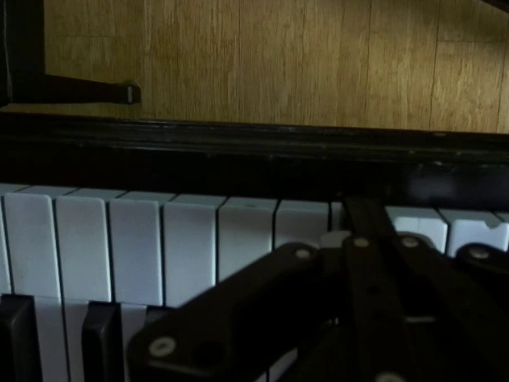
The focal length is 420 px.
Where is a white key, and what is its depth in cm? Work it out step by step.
Position in the image: (190, 210)
Edge pixels: (164, 249), (215, 252)
Size in the image = sqrt((215 - 164)^2 + (252 - 249)^2) = 51 px
Actual size ≈ 2.2 cm
Distance = focal length * actual size / size in the image = 420 * 2.2 / 51 = 18.1 cm
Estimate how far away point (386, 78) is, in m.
0.866
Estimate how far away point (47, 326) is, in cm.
19.0
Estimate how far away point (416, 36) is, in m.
0.846
